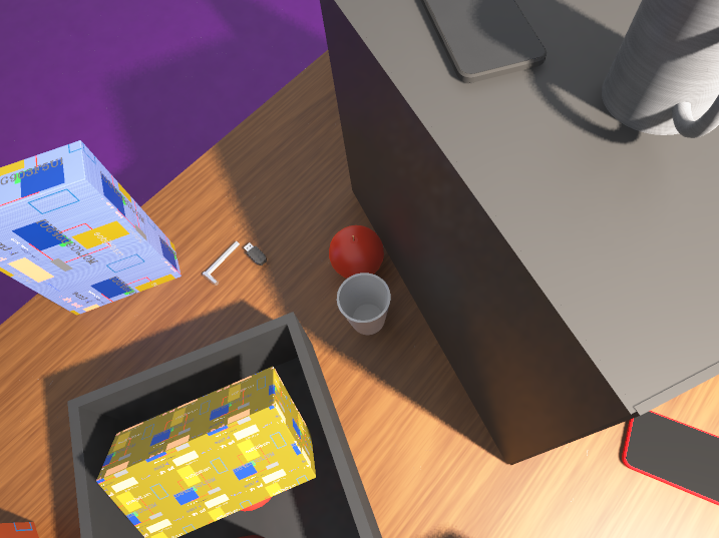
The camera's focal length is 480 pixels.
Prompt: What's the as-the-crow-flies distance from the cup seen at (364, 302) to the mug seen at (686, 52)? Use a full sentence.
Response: The distance separating the cup seen at (364, 302) and the mug seen at (686, 52) is roughly 45.2 centimeters.

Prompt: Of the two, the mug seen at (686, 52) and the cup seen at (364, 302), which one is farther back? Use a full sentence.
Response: Of the mug seen at (686, 52) and the cup seen at (364, 302), the camera is farther from the cup.

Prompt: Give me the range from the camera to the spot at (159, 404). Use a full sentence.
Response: The spot at (159, 404) appears at a camera distance of 58.9 centimeters.

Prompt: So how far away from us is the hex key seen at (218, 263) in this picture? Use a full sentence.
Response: Measured from the camera, the hex key seen at (218, 263) is 70.5 centimeters away.

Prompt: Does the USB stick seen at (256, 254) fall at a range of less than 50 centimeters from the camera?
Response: no

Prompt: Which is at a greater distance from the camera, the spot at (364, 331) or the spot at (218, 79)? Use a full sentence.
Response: Of the spot at (364, 331) and the spot at (218, 79), the camera is farther from the spot at (218, 79).

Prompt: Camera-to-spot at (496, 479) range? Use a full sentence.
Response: The spot at (496, 479) has a depth from the camera of 55.0 centimeters.

